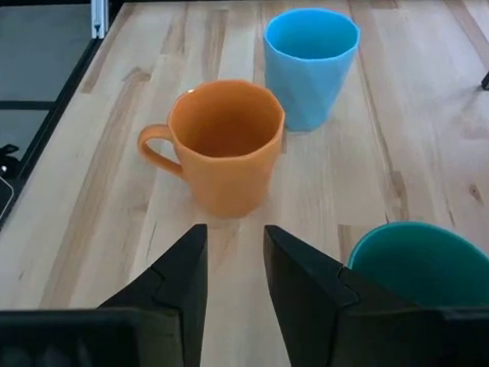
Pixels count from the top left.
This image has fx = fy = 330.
Prompt: Determine which of the teal cup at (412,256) and the blue mug at (312,36) is closer to the gripper's fingertips and name it.
Response: teal cup

Prompt: Direction check: does moving the teal cup to the orange mug at (224,127) mean going left or right in the image?
Response: left

Prompt: When the orange mug at (224,127) is moved to the blue mug at (312,36), is the motion up or down in the image?
Response: up

